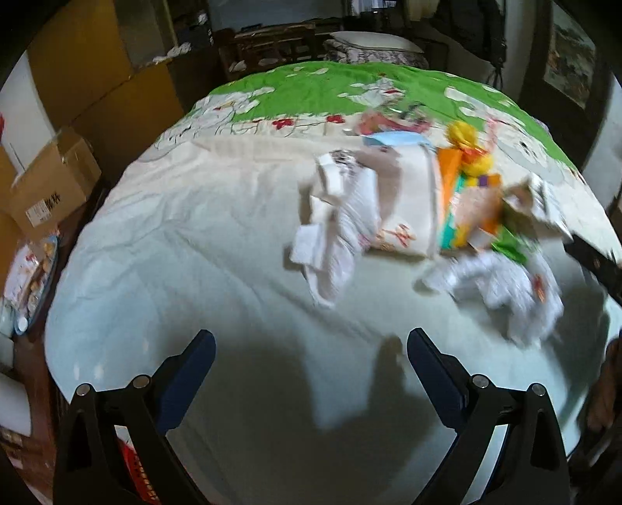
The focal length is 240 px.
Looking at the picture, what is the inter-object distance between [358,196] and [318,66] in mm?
564

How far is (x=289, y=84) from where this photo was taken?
1.201ft

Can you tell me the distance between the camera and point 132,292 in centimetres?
15.0

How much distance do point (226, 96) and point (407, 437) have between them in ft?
1.839

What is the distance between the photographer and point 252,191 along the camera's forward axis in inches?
7.68

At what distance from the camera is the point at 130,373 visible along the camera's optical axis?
11.3 centimetres

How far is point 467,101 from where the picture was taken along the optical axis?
12.20 inches

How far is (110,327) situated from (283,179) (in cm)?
19.2

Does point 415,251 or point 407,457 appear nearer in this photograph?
point 407,457

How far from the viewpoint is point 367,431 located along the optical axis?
9.6cm

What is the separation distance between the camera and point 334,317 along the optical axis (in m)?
0.131

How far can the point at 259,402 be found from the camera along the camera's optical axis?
109mm

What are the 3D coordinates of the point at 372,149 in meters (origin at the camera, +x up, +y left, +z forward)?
(0.077, -0.040, 0.143)

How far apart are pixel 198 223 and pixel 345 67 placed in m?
0.553

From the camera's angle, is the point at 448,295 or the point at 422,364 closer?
the point at 422,364

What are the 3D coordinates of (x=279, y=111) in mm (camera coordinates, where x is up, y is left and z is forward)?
(216, 46, 286)

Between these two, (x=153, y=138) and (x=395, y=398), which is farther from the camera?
(x=153, y=138)

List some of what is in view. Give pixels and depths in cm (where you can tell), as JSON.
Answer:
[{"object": "cardboard box", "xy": [51, 186]}, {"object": "red basket", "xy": [136, 474]}, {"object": "bed", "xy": [194, 232], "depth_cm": 17.6}]
